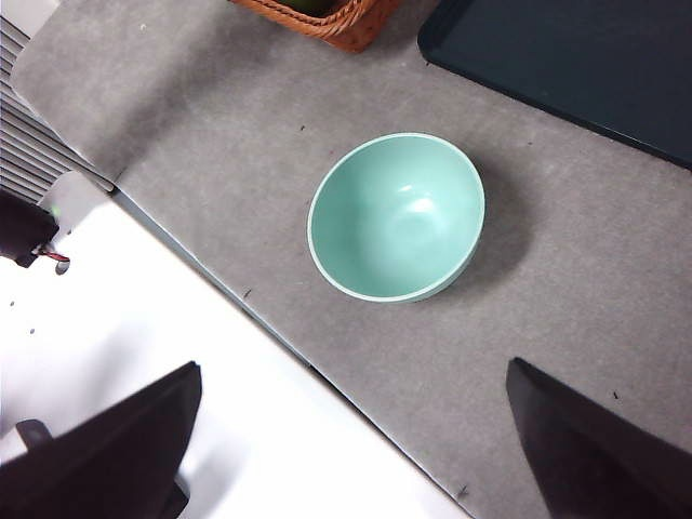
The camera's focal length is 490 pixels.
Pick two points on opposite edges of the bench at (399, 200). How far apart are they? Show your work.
True span ≈ 25.6 cm
Endpoints: (278, 339), (494, 93)
Span in the image = √((494 − 278)² + (339 − 93)²) = 327 px
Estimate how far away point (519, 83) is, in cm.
37.1
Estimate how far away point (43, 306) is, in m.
0.490
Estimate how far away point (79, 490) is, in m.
0.077
